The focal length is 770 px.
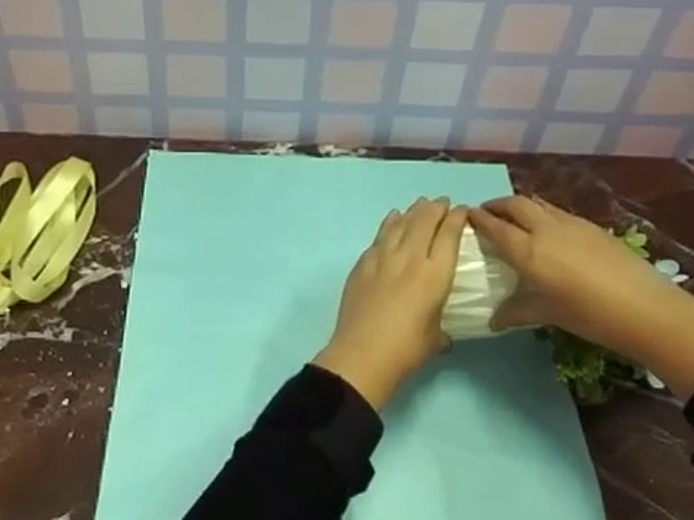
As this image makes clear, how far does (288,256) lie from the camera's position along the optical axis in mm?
715

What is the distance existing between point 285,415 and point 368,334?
91 millimetres

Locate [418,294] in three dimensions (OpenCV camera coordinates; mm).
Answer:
(48, 22, 561)

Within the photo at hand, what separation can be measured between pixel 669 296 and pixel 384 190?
331 mm

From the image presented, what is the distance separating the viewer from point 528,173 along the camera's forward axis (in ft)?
2.713

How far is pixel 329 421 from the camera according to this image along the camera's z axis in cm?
47.7

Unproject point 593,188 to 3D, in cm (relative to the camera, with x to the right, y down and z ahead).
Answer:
(24.4, -7.5, 82.5)

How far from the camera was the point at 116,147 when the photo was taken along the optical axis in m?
0.779

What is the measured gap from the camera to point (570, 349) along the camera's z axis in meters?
0.642

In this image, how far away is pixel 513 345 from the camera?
692 millimetres

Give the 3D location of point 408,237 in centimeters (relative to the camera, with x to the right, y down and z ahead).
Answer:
(4.4, -1.8, 58.8)

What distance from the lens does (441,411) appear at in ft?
2.116

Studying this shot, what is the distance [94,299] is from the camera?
661 millimetres

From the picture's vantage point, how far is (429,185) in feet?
2.629

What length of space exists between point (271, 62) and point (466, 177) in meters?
0.231

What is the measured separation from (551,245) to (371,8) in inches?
11.29
